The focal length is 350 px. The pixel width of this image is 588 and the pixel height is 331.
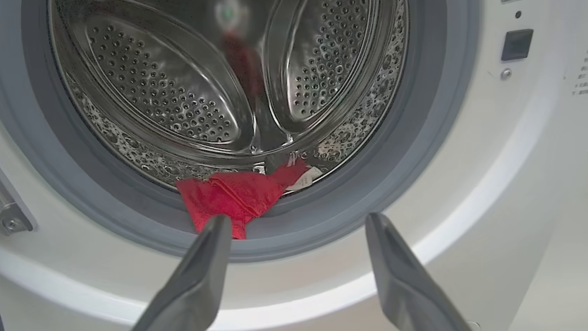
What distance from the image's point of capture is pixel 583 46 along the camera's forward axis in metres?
0.23

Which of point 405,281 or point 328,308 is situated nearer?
point 405,281

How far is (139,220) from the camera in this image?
263 millimetres

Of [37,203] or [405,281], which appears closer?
[405,281]

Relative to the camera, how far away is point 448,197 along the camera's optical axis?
0.31 metres

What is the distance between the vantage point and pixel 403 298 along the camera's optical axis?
7.2cm

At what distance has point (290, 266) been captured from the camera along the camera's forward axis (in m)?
0.32

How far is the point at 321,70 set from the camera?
0.56 meters

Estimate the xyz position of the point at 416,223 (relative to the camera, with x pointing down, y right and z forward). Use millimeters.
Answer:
(55, 113, 323)

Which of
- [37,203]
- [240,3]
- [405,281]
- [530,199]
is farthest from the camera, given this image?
[240,3]

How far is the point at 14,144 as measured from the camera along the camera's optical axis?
21.2 centimetres

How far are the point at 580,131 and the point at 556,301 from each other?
1.396 feet

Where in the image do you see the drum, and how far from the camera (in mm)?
(295, 222), 312 mm

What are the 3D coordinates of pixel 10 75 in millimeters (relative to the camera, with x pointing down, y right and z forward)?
(-51, -163, 190)

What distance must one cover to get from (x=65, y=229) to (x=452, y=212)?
32.4 cm

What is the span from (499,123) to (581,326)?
0.47 m

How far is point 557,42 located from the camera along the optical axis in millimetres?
240

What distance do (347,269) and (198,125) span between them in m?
0.34
